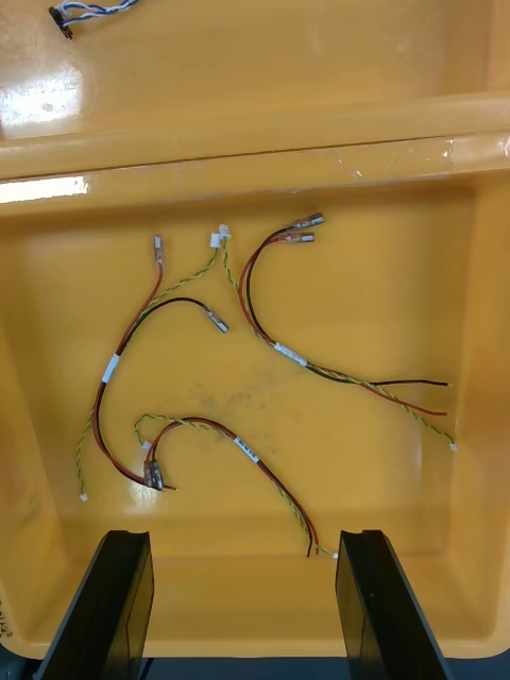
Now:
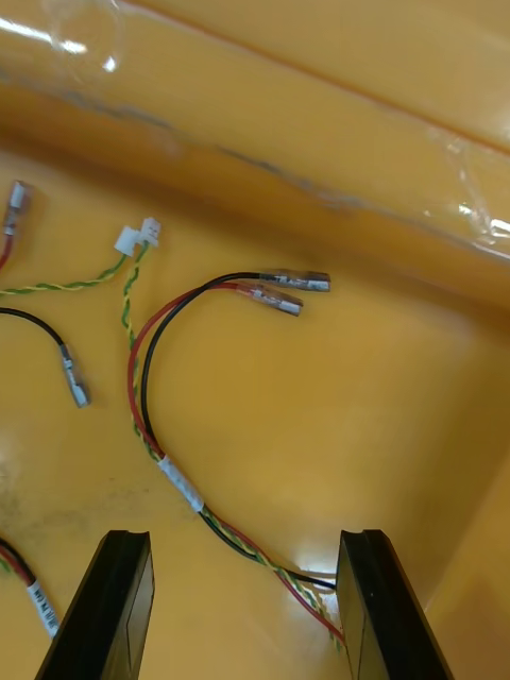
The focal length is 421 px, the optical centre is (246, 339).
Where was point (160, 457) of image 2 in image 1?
[274, 344]
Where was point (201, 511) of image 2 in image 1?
[306, 365]
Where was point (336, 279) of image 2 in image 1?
[326, 213]
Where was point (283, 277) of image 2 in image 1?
[298, 224]
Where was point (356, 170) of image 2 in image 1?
[302, 177]
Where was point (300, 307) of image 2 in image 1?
[313, 236]
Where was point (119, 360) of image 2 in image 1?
[234, 302]
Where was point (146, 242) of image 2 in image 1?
[224, 237]
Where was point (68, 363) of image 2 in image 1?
[210, 313]
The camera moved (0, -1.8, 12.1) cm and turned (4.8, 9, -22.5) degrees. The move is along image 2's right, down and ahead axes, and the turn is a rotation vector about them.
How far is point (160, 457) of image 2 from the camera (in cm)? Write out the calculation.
In image 1: (274, 344)
Lens distortion: small
Without the rotation = (274, 344) rotated by (-4.8, -9, 22.5) degrees = (198, 376)
Shift in y = 376 − 457 = -81 px
Pixels from centre = 376 − 339 = 37 px
Depth = (focal length × move down − pixels from centre × move ahead) / shift = (421 × (-1.8) − 37 × 12.1) / (-81) = (-757.8 − 447.7) / (-81) = -1205.5 / (-81) = 14.9 cm
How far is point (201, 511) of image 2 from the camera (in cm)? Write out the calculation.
In image 1: (306, 365)
Lens distortion: small
Without the rotation = (306, 365) rotated by (-4.8, -9, 22.5) degrees = (220, 408)
Shift in y = 408 − 511 = -103 px
Pixels from centre = 408 − 339 = 69 px
Depth = (focal length × move down − pixels from centre × move ahead) / shift = (421 × (-1.8) − 69 × 12.1) / (-103) = (-757.8 − 834.9) / (-103) = -1592.7 / (-103) = 15.5 cm
